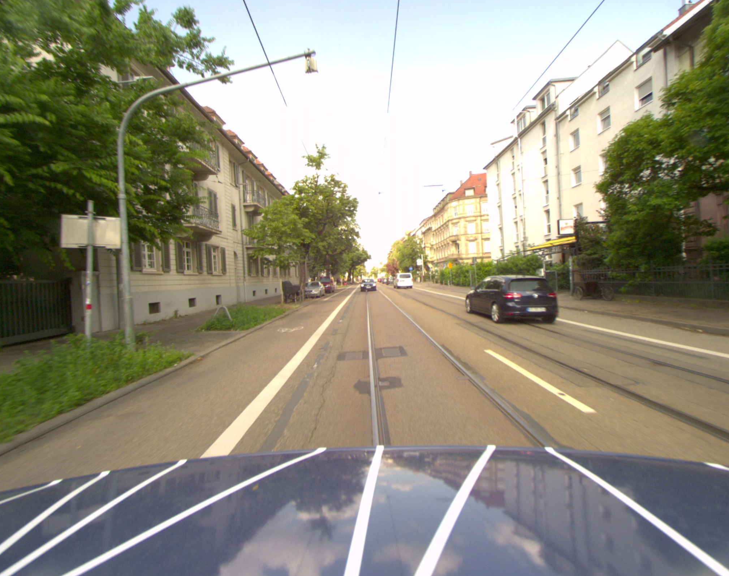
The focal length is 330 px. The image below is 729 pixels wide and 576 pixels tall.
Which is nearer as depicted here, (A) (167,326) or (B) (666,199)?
(B) (666,199)

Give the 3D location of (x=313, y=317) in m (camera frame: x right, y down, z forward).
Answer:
(-2.27, 1.33, 15.08)

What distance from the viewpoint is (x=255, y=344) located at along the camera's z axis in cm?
966

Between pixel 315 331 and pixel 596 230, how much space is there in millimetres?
15607

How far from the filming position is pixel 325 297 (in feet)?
101

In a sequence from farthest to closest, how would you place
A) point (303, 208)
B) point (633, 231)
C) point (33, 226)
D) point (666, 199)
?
point (303, 208) > point (633, 231) > point (666, 199) > point (33, 226)

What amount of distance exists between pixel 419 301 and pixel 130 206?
16.5 meters

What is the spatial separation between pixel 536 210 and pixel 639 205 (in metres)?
22.6

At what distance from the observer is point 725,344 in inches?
289

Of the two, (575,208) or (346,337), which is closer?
(346,337)

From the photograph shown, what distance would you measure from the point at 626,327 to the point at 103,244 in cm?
1385

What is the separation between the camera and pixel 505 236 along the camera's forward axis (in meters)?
38.3

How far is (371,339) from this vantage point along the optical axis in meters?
9.38

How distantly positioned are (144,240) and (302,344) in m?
5.65

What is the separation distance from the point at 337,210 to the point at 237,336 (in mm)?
16161

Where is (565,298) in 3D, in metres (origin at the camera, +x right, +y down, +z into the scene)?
(5.02, 0.25, 7.91)

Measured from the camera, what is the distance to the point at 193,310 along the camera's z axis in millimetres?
17281

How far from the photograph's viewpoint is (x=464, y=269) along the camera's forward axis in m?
35.7

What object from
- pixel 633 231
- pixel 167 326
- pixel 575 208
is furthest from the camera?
pixel 575 208

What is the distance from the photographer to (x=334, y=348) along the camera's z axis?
322 inches

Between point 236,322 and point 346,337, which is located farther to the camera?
point 236,322

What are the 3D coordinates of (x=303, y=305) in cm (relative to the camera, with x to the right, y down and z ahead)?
(-393, 116, 2177)

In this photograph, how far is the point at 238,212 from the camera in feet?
81.0
